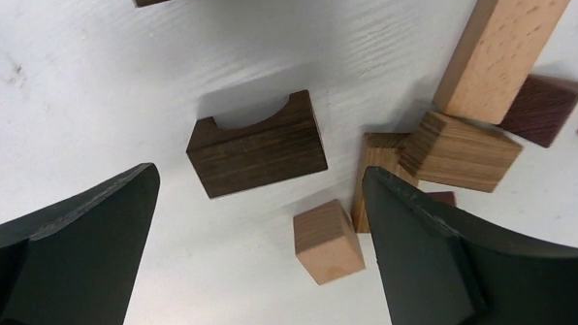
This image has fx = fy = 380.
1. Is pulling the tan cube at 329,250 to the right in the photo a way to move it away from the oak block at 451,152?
No.
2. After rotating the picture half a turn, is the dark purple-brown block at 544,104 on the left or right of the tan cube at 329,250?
Left.
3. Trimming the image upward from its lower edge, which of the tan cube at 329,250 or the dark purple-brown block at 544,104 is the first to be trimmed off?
The tan cube.
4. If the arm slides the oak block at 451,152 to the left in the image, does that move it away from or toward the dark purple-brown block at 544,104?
Away from.
